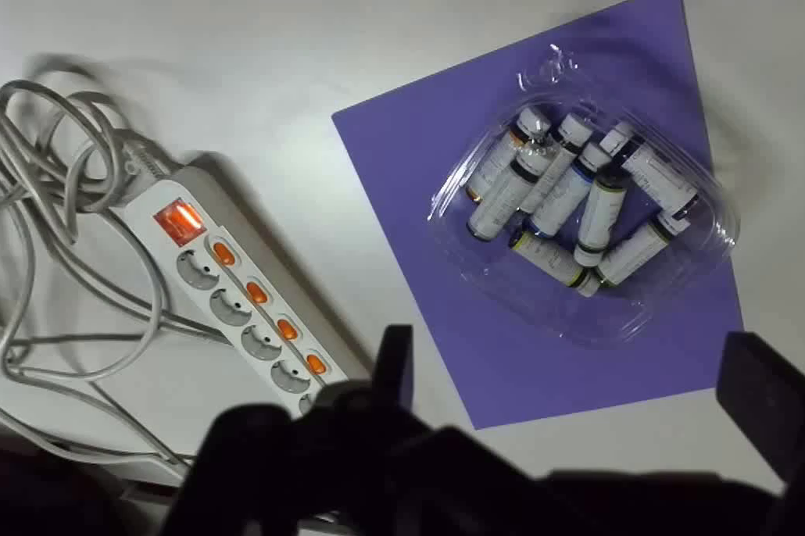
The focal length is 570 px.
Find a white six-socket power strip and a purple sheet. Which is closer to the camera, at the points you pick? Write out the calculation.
White six-socket power strip: at (211, 252), depth ≈ 48.3 cm
Purple sheet: at (527, 377), depth ≈ 54.0 cm
Compare the depths: 48.3 < 54.0
Answer: white six-socket power strip
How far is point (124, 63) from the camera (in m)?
0.45
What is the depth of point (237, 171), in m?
0.48
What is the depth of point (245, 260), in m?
0.48
